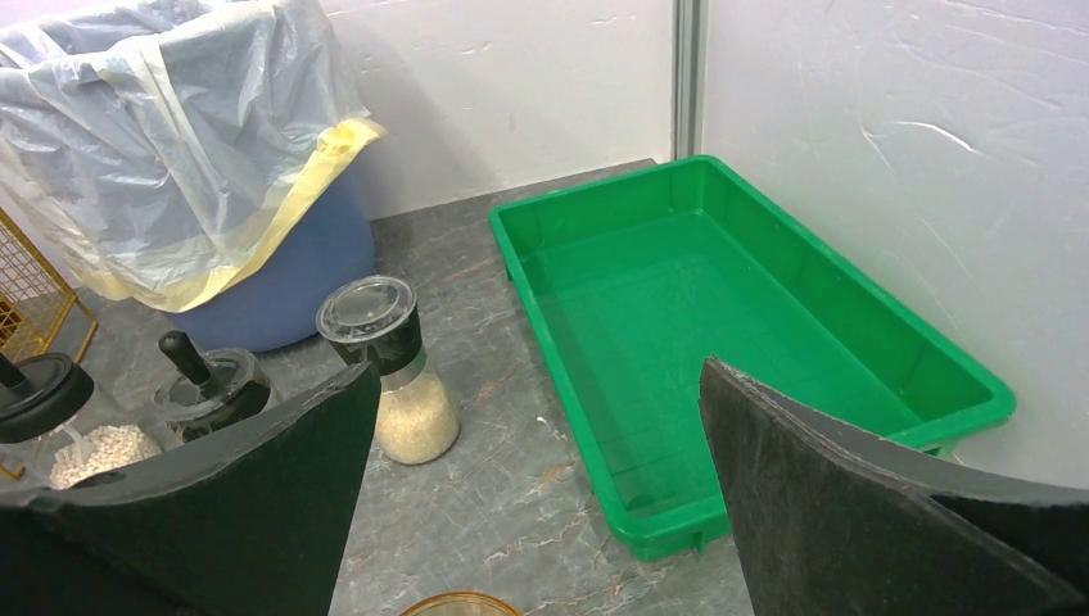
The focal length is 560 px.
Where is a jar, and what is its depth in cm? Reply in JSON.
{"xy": [369, 315], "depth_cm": 33.6}
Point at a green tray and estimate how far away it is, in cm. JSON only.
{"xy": [670, 272], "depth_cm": 53.7}
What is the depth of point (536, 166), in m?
0.716
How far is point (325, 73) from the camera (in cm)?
40.4
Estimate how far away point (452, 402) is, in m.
0.412
